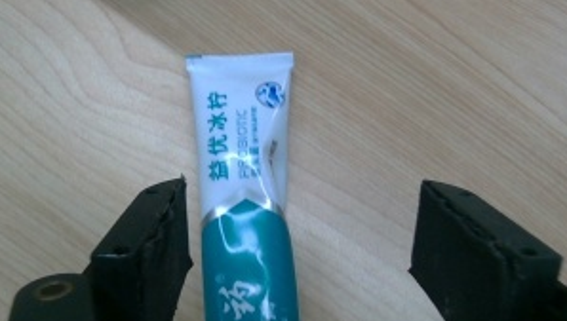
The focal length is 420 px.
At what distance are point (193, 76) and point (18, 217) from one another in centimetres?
9.1

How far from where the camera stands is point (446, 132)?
18.8 cm

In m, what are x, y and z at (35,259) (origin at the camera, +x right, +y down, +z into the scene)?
(-0.098, 0.039, 0.157)

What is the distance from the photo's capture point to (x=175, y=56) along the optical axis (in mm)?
186

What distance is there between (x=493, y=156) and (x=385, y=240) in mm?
63

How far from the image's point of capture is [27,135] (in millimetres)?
170

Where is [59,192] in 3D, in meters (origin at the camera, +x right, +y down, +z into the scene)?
(-0.092, 0.013, 0.165)

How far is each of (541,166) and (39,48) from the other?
229 mm

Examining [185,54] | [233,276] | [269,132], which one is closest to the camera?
[233,276]

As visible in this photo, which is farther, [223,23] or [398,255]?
[223,23]

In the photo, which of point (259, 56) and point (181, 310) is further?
point (259, 56)

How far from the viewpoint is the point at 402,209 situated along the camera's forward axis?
0.18 m

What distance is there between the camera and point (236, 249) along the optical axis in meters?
0.14

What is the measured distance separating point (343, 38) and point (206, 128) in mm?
79

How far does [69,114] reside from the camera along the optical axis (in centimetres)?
17.4

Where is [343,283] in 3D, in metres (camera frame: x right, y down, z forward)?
(0.024, 0.050, 0.166)

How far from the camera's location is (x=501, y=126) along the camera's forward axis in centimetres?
19.1

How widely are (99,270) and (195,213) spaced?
10.2 cm

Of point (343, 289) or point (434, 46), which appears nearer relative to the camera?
point (343, 289)

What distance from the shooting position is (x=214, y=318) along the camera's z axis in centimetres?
14.0

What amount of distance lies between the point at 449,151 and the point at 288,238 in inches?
3.35

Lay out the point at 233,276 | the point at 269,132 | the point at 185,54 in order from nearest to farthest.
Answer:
the point at 233,276
the point at 269,132
the point at 185,54

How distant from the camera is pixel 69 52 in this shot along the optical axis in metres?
0.18
